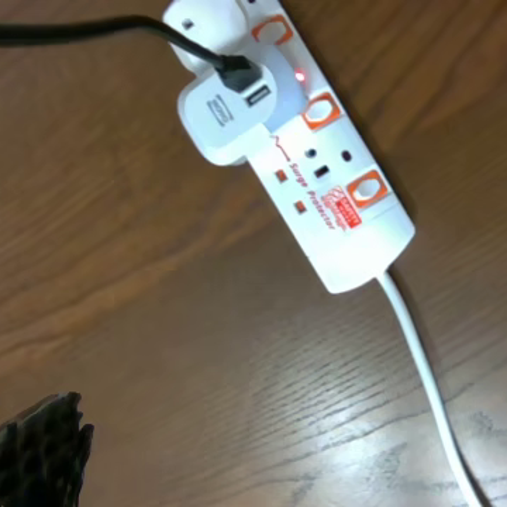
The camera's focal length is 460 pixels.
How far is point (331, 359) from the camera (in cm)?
31.6
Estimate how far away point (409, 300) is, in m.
0.301
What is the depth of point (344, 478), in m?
0.328
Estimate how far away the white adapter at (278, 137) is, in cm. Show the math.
Physical size ≈ 7.1 cm
Edge pixels: (236, 163), (339, 101)
Apparent size = √((339 - 236)² + (163 - 101)²) = 120 px
Depth = focal length × physical size / apparent size = 460 × 7.1 / 120 = 27.2 cm
